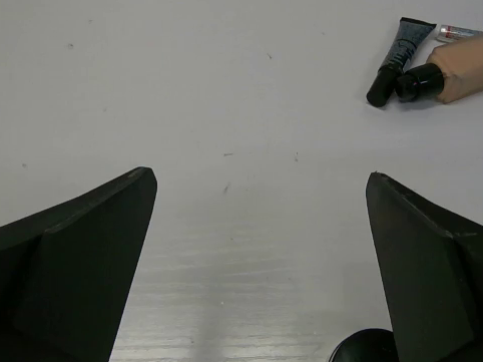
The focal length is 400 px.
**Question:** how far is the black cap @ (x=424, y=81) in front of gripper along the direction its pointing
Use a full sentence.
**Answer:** Along where the gripper points, the separation between its tips and the black cap @ (x=424, y=81) is 0.120 metres.

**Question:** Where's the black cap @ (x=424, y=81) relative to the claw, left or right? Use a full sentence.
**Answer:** In this image, the black cap @ (x=424, y=81) sits on the gripper's right.

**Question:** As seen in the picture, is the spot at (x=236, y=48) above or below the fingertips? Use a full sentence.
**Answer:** In the picture, the spot at (x=236, y=48) is above the fingertips.

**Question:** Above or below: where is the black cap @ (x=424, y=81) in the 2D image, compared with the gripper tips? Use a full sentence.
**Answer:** In the 2D image, the black cap @ (x=424, y=81) is above the gripper tips.

